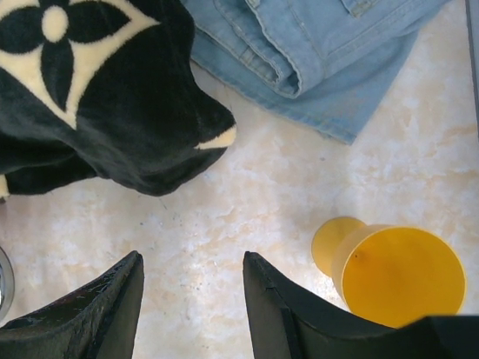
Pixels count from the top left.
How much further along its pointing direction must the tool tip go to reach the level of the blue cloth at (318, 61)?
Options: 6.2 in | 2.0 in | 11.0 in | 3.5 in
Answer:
11.0 in
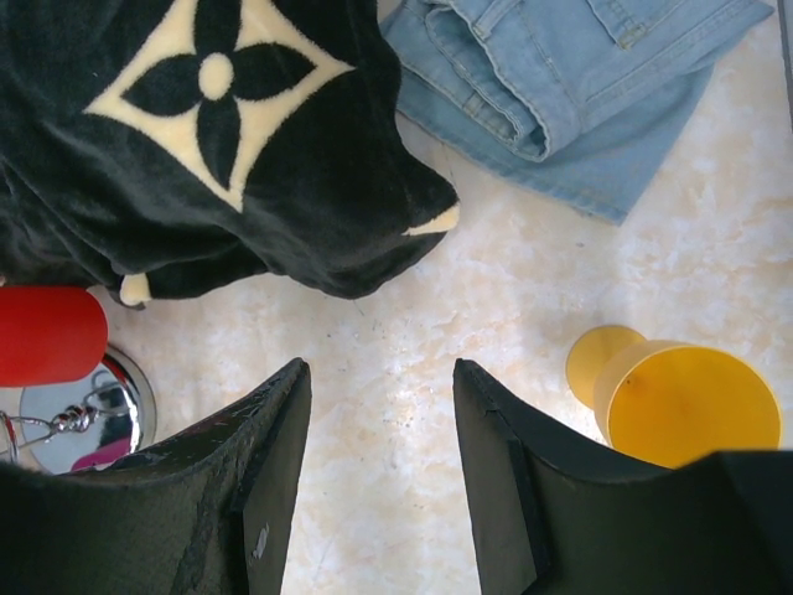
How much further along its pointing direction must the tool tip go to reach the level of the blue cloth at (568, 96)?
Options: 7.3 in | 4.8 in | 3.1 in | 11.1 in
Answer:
11.1 in
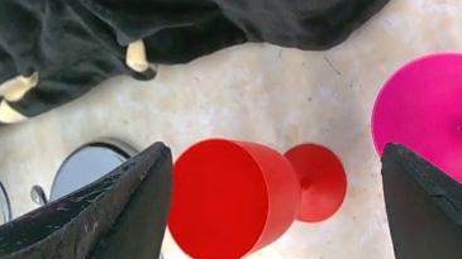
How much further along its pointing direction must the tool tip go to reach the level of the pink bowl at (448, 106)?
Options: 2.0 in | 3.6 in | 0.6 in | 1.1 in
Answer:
3.6 in
